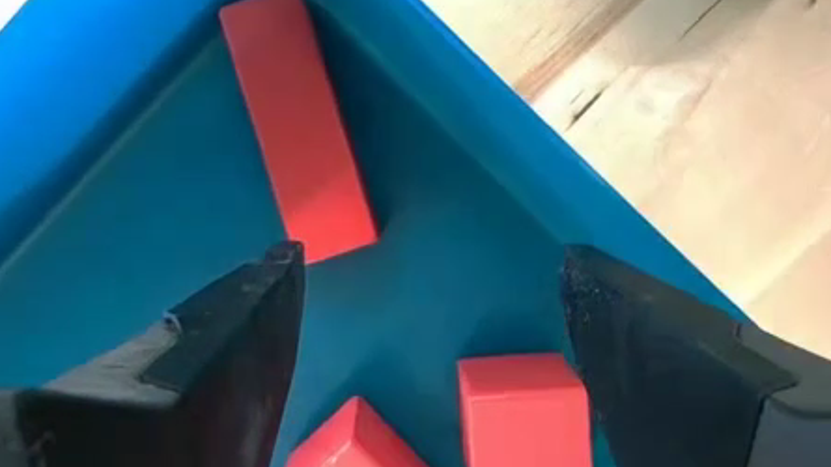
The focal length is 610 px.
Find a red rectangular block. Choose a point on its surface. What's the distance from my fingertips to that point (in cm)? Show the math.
Where the fingertips would meet: pixel (445, 274), depth ≈ 11.0 cm
Red rectangular block: pixel (266, 21), depth ≈ 16.6 cm
Ahead = object depth − fingertip depth = 16.6 − 11.0 = 5.6 cm
Right of the fingertips ≈ -4.4 cm
Down from the fingertips ≈ -5.9 cm
Distance = √(ahead² + right² + down²) = √(5.6² + (-4.4)² + (-5.9)²) = 9.2 cm
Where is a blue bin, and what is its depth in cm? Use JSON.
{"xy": [68, 198], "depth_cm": 18.5}
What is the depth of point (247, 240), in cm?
18.3
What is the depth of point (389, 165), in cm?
18.1
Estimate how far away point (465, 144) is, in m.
0.18
